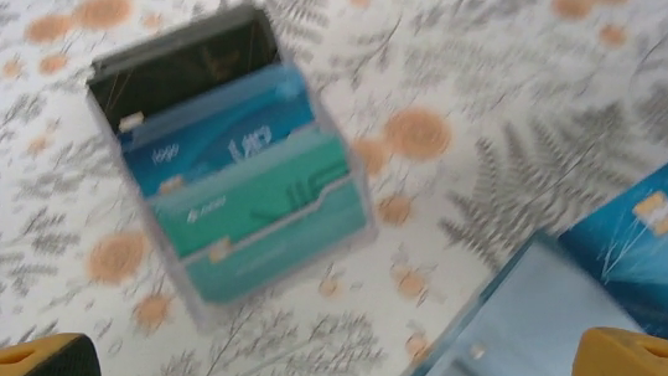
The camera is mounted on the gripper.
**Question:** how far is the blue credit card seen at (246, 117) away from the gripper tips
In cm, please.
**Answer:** about 16.3 cm

